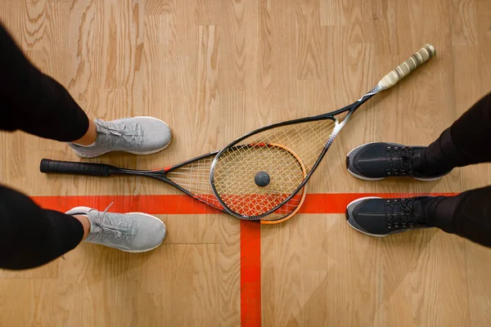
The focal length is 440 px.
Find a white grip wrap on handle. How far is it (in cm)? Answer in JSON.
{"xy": [407, 67], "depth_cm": 112.0}
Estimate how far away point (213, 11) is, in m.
1.187
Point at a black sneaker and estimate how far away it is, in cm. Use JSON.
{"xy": [386, 162], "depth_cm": 109.3}
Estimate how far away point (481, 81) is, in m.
1.152
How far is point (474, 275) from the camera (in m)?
1.114
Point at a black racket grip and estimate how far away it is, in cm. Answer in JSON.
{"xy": [75, 167], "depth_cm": 110.9}
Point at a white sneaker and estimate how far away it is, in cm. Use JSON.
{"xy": [127, 137], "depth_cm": 110.3}
